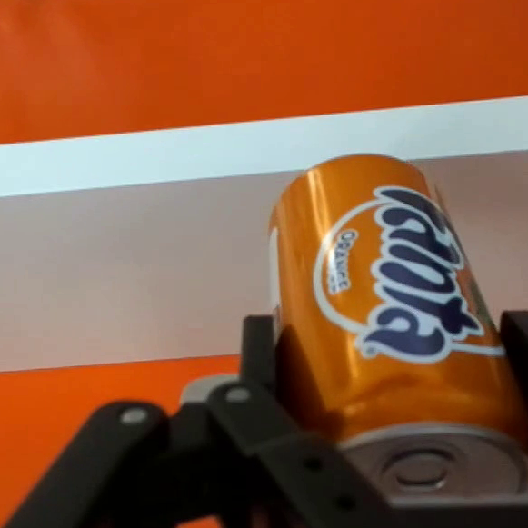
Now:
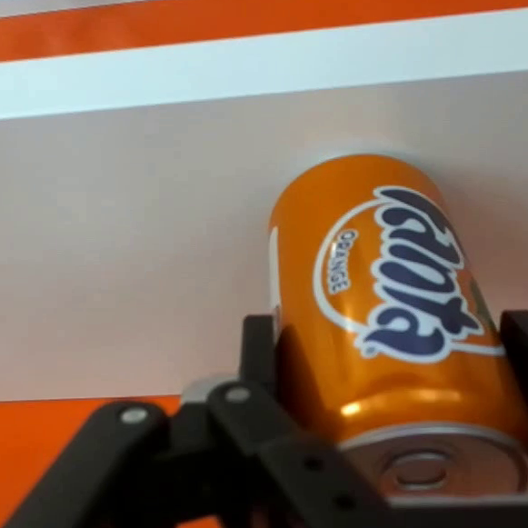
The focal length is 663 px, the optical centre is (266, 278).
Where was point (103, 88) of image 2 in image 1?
[94, 170]
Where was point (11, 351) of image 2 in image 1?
[12, 337]
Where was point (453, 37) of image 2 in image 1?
[346, 133]
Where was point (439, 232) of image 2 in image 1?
on the gripper
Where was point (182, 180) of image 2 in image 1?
[153, 227]
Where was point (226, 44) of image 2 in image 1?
[184, 134]
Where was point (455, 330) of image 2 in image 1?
on the gripper
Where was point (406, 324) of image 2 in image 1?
moved
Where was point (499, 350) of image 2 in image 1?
on the gripper
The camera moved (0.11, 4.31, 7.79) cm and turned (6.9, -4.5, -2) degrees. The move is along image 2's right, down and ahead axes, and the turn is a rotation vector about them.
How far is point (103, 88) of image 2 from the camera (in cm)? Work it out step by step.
In image 1: (94, 170)
Lens distortion: small
Corrected for the turn = (94, 170) rotated by (-6.9, 4.5, 2) degrees = (153, 247)
Parallax in y = 247 − 88 = 159 px
Pixels from centre = 247 − 278 = -31 px
Depth = (focal length × move down − pixels from centre × move ahead) ÷ parallax = (663 × 4.31 − (-31) × 7.79) ÷ 159 = (2857.53 − (-241.49)) ÷ 159 = 3099.02 ÷ 159 = 19.5 cm
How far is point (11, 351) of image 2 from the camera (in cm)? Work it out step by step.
In image 1: (12, 337)
Lens distortion: small
Corrected for the turn = (12, 337) rotated by (-6.9, 4.5, 2) degrees = (63, 408)
Parallax in y = 408 − 351 = 57 px
Pixels from centre = 408 − 278 = 130 px
Depth = (focal length × move down − pixels from centre × move ahead) ÷ parallax = (663 × 4.31 − 130 × 7.79) ÷ 57 = (2857.53 − 1012.7) ÷ 57 = 1844.83 ÷ 57 = 32.4 cm
